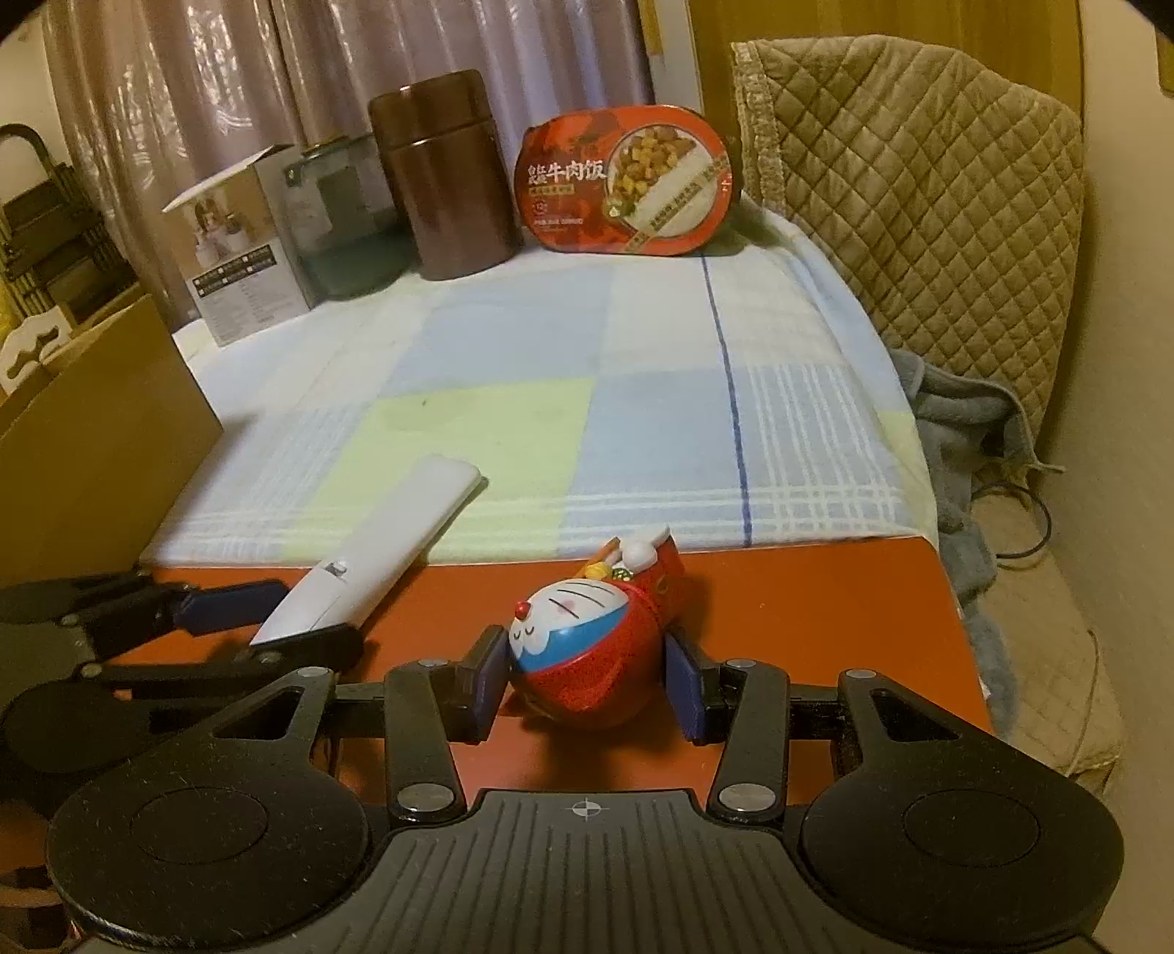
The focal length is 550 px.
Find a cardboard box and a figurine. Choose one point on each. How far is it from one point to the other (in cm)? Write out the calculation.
Cardboard box: pixel (234, 249), depth ~ 43.0 cm
Figurine: pixel (585, 641), depth ~ 11.9 cm
Offset in the image plane ~ 46.3 cm
Depth offset = 43.0 - 11.9 = 31.1 cm
Total distance = sqrt(offset in the image plane**2 + depth offset**2) = sqrt(46.3**2 + 31.1**2) = 55.8 cm
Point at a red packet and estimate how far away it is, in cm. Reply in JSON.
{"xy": [629, 180], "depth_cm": 38.8}
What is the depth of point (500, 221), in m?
0.450
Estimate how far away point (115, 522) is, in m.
0.249
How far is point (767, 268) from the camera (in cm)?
36.6
